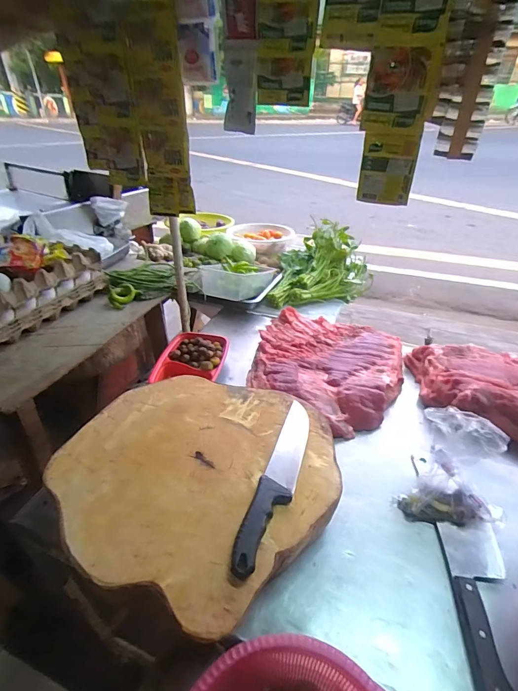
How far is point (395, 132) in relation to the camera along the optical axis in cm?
58.0

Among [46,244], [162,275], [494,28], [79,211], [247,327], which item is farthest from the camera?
[79,211]

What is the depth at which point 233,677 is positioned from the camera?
15.17 inches

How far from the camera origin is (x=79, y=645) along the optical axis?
1120 mm

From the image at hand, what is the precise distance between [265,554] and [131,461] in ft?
0.776

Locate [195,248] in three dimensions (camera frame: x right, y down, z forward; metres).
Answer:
(-0.232, -0.355, 1.345)

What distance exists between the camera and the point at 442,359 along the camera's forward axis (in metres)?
0.850

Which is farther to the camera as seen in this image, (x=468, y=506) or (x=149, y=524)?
(x=468, y=506)

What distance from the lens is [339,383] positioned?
31.25 inches

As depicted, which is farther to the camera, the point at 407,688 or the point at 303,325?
the point at 303,325

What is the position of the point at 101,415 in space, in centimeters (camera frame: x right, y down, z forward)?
(-26.8, 11.9, 62.6)

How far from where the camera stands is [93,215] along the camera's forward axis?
3.991 feet

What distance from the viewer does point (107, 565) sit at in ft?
1.448

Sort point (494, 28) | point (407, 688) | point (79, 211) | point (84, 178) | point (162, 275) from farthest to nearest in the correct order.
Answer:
point (84, 178) > point (79, 211) > point (162, 275) > point (494, 28) > point (407, 688)

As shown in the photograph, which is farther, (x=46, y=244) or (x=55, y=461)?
(x=46, y=244)

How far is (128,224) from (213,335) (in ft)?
2.227

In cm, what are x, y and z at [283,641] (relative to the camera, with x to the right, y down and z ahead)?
(2.7, 31.8, 39.5)

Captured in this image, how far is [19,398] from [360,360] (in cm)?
67.6

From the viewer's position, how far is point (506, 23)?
500 mm

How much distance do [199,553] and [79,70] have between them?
0.855m

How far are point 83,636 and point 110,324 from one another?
1034 mm

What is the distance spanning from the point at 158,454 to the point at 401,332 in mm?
2137

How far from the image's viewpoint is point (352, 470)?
68.3 cm
